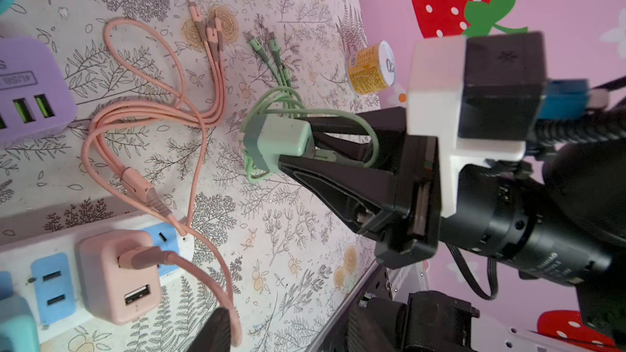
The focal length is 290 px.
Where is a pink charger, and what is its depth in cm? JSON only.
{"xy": [117, 274], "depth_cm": 14.7}
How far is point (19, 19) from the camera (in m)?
0.19
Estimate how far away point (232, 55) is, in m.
0.32
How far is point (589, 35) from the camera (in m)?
0.45
